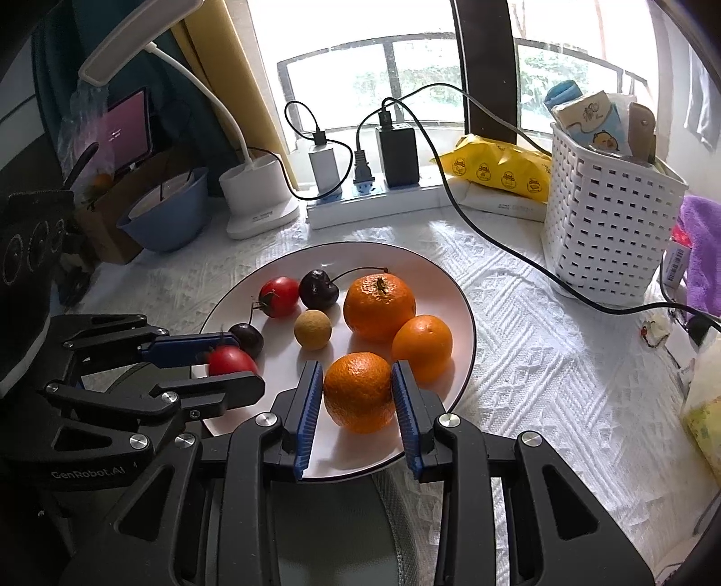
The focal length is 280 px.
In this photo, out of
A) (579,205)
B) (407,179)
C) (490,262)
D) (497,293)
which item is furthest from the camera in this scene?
(407,179)

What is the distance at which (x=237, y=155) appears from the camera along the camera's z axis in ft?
1.214

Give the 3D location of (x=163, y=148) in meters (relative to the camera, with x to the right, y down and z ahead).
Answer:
(-0.381, -0.289, 0.393)

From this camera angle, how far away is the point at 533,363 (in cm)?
14.2

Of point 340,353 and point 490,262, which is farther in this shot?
point 490,262

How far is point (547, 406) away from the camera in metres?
0.122

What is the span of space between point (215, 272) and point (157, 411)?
0.231 metres

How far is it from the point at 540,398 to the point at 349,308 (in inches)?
5.04

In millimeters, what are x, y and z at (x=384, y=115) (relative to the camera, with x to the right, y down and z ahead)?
(30, -192, 252)

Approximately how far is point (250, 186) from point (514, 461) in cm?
37.3

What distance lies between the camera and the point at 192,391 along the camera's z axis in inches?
4.00

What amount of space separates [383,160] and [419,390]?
0.246 m

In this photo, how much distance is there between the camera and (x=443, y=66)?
3.984ft

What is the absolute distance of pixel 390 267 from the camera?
0.206 meters

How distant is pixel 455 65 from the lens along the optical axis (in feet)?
3.902

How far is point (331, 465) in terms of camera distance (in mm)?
107

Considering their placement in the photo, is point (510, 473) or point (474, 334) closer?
point (510, 473)

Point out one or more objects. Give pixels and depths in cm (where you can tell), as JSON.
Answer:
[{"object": "blue bowl", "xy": [167, 217], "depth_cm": 29.2}, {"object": "yellow packet", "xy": [501, 168], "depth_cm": 23.2}, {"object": "white plate", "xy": [459, 297], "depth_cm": 15.8}, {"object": "white basket", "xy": [609, 226]}, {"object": "orange", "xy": [358, 389], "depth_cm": 11.0}, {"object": "black cable", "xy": [501, 246]}]
